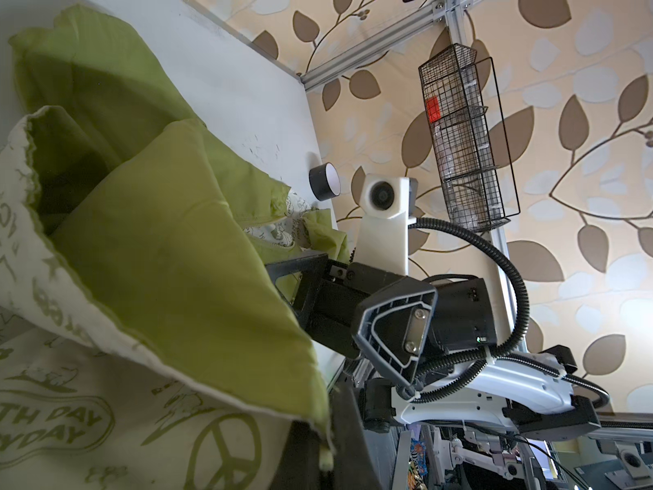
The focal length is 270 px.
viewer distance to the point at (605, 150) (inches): 23.7
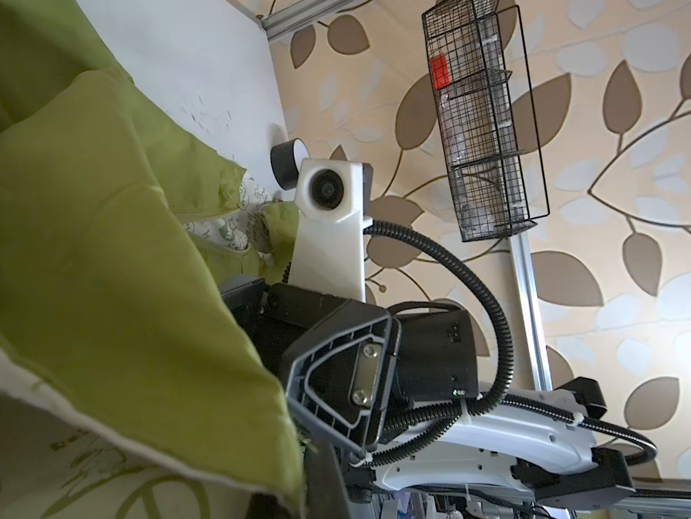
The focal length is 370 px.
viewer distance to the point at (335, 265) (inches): 8.4
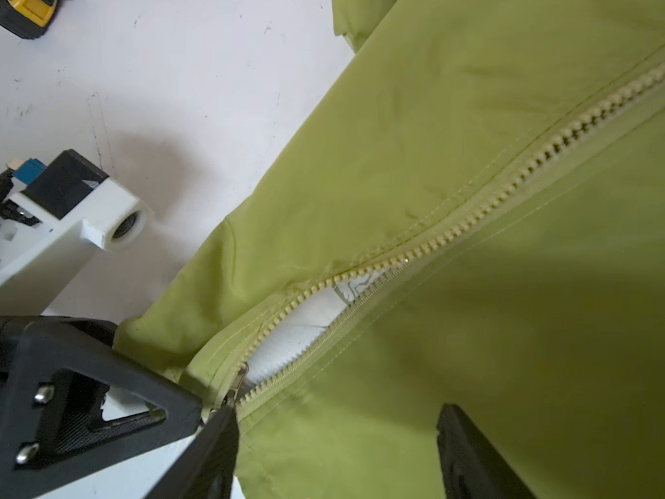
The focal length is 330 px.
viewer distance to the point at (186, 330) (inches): 7.0
